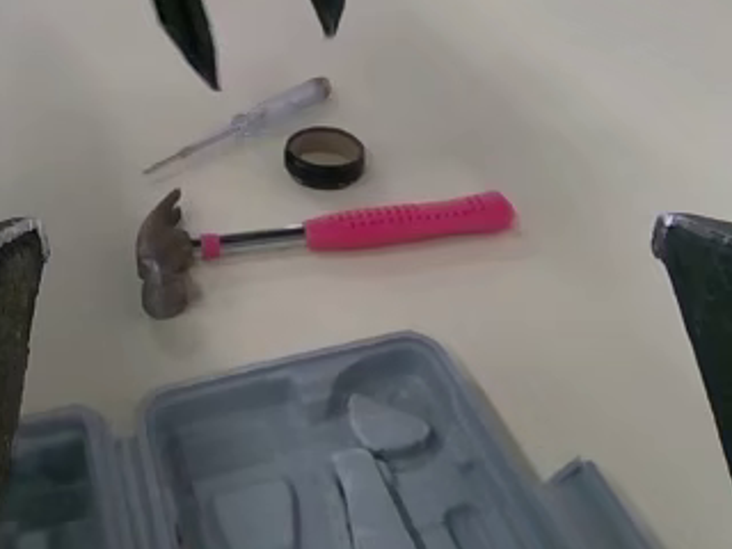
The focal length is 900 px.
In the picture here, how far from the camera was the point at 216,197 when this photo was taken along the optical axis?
449 mm

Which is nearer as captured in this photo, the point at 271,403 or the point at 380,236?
the point at 271,403

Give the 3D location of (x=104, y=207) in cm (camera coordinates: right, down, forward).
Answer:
(-13.1, -3.4, 44.1)

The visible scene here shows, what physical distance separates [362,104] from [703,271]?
0.438 meters

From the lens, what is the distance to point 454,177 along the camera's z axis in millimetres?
470

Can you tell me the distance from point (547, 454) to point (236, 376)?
11.6cm

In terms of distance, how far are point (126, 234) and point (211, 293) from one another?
0.062 metres

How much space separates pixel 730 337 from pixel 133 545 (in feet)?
0.774

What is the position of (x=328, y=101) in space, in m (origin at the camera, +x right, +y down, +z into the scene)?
(-0.022, -0.103, 0.523)

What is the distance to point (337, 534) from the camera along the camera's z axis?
0.302m

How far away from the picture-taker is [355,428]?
1.081 feet

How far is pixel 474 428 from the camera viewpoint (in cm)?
32.9

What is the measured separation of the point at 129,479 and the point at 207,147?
0.742ft

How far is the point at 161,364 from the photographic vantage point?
0.363 m

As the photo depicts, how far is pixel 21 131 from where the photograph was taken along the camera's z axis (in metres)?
0.491

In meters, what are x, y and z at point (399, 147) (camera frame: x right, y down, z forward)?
(0.018, -0.070, 0.491)

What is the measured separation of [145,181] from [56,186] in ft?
0.153

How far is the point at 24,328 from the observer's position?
0.305 feet

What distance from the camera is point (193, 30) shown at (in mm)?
389
